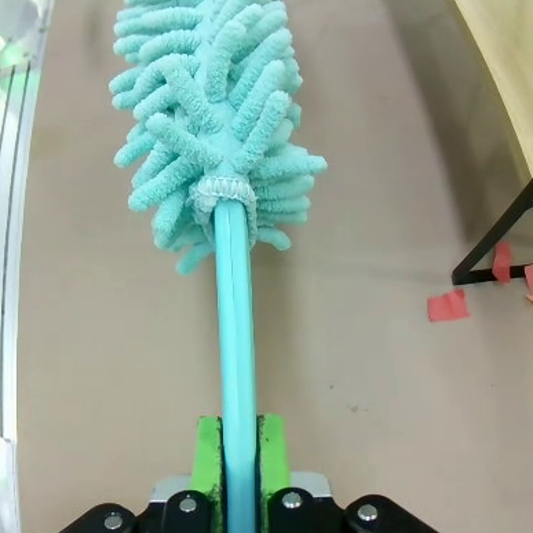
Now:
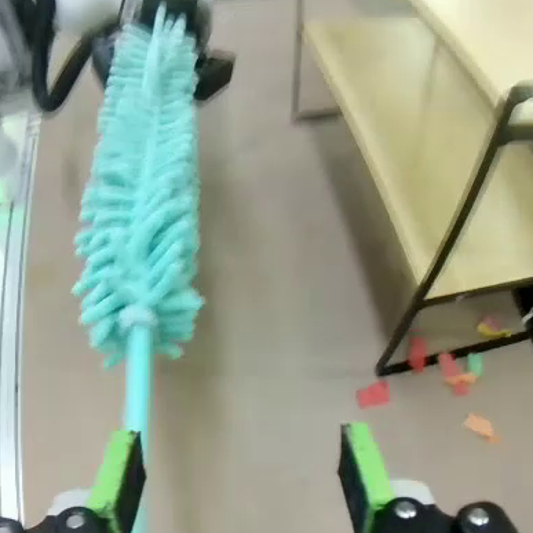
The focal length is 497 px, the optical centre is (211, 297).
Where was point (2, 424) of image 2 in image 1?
[6, 312]
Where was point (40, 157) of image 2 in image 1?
[59, 8]
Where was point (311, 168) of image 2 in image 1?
[382, 30]
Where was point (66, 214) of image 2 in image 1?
[88, 69]
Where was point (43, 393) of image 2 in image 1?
[46, 278]
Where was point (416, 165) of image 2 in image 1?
[525, 29]
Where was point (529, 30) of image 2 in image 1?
out of view
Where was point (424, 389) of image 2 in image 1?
[506, 306]
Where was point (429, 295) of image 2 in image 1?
out of view
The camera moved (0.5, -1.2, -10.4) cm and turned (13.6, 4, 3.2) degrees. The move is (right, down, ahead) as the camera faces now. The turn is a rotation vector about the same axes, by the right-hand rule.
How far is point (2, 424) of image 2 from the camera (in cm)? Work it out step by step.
In image 1: (6, 312)
Lens distortion: too large to triangulate
Estimated depth ≈ 66.7 cm
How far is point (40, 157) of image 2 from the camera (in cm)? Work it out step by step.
In image 1: (59, 8)
Lens distortion: too large to triangulate
Estimated depth ≈ 71.5 cm
